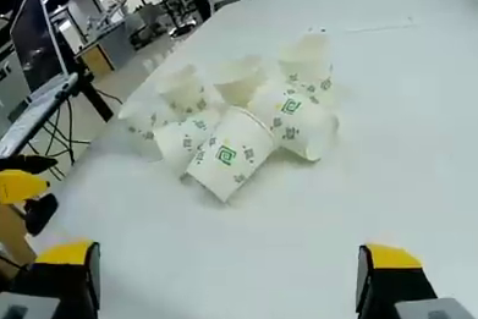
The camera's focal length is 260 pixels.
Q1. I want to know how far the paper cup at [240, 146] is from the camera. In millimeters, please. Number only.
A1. 243

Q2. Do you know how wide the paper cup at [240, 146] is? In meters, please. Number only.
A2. 0.054

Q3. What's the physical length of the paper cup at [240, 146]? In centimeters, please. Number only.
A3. 8.1

